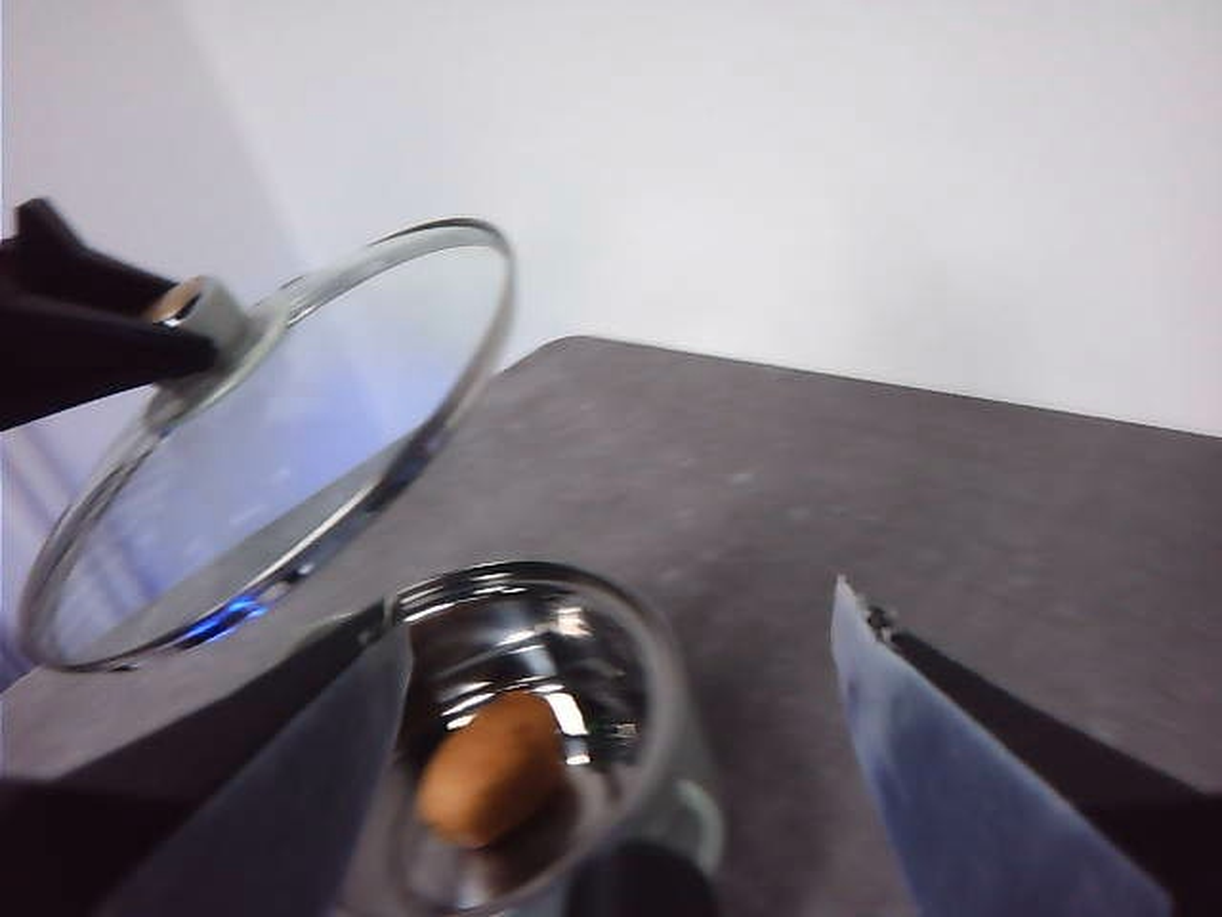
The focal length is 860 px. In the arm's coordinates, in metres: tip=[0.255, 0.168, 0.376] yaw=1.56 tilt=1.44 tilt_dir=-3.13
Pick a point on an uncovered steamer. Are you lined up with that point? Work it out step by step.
Uncovered steamer: pixel (575, 640)
Where the gripper would land, going straight down: below the picture
Error right in the picture ≈ -0.068 m
Error up in the picture ≈ 0.295 m
Picture right, in the arm's axes = (cos(yaw), sin(yaw)) = (cos(1.56), sin(1.56)) = (0.011, 1.000)
Picture up, in the arm's axes = (-sin(yaw), cos(yaw)) = (-1.000, 0.011)
Move = error right × picture right + error up × picture up = -0.068 × (0.011, 1.000) + 0.295 × (-1.000, 0.011) = (-0.296, -0.065) m
New position = tip + move = (0.255, 0.168) + (-0.296, -0.065) = (-0.041, 0.103) m
Distance to move = √((-0.296)² + (-0.065)²) = 0.303 m
Lined up (within 0.02 m)? 0.303 ≥ 0.02, so no
